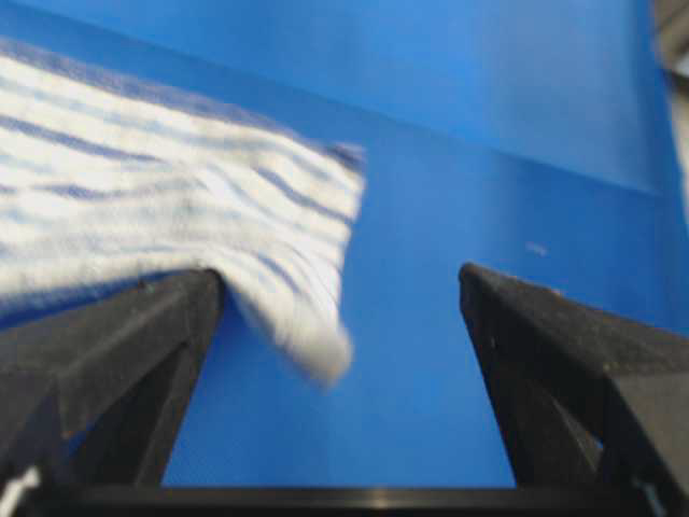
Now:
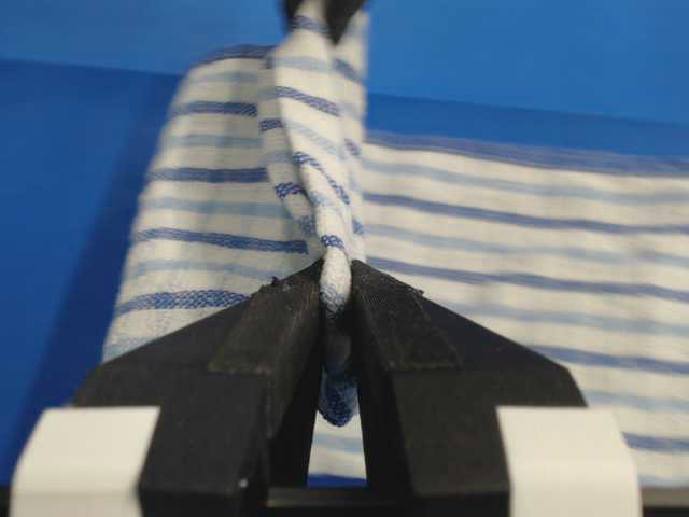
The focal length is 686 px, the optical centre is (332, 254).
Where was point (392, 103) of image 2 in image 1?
out of view
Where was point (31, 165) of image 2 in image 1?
out of view
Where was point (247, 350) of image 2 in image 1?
on the gripper
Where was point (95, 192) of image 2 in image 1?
out of view
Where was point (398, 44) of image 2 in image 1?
out of view
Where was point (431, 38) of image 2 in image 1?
out of view
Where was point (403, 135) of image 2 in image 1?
out of view
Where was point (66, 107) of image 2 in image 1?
out of view
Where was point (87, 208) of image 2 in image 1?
out of view
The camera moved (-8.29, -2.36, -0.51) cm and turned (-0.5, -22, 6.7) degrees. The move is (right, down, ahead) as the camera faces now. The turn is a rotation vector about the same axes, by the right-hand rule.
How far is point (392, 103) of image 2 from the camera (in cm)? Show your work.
Same point in image 1: out of view, so can't triangulate
Depth: about 28.5 cm
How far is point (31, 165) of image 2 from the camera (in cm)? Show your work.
Same point in image 1: out of view, so can't triangulate
Depth: about 27.4 cm
